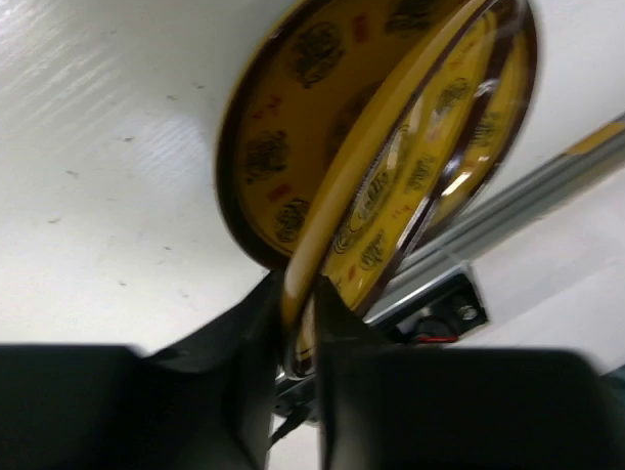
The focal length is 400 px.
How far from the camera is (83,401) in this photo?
0.103 ft

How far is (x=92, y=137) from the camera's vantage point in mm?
155

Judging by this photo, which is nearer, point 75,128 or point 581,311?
point 75,128

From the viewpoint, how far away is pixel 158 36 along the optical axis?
13.9 centimetres

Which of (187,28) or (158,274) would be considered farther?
(158,274)

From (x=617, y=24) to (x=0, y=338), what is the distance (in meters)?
0.35

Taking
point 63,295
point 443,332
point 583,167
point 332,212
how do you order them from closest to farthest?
point 332,212 < point 63,295 < point 583,167 < point 443,332

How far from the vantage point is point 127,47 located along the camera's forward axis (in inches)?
5.45

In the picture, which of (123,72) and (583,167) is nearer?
(123,72)

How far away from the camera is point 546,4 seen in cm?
18.0

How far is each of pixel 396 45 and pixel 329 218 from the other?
0.09 metres

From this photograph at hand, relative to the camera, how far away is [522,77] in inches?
6.87

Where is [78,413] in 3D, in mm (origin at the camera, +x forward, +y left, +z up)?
(31, 18, -14)

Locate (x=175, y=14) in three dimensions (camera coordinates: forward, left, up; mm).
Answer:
(137, 47, 75)

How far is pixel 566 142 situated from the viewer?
24.9 cm

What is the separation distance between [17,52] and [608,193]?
13.89 inches

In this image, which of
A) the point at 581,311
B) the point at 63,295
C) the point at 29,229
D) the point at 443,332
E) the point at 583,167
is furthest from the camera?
the point at 581,311

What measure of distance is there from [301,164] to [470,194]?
0.309ft

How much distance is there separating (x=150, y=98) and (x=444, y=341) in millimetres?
312

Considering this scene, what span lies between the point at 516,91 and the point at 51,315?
25.2cm

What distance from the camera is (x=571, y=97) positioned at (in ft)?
0.74

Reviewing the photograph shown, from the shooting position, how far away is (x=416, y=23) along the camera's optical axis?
153 millimetres

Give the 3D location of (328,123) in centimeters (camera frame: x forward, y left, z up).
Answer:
(16.8, -0.7, 4.6)
